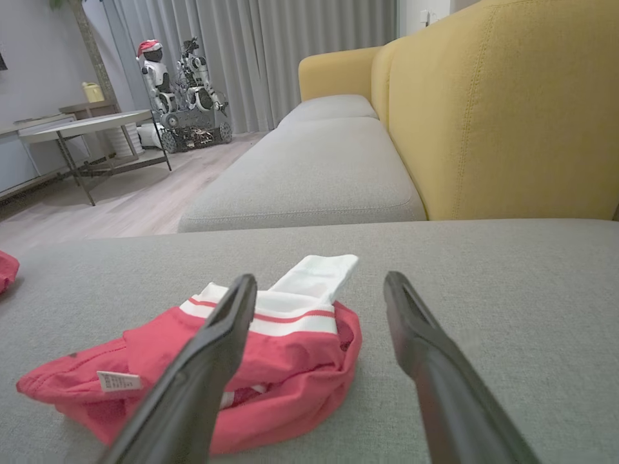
**The spot at (250, 205) or the spot at (472, 405), which one's closer?**
spot at (472, 405)

**The spot at (547, 58) or the spot at (361, 381), which one's closer?**
spot at (361, 381)

**The spot at (604, 410) or the spot at (21, 426), which one's closer?**
spot at (604, 410)

**How far from the spot at (21, 426) is the spot at (604, 410) in meters? Leave out the unit.**
0.435

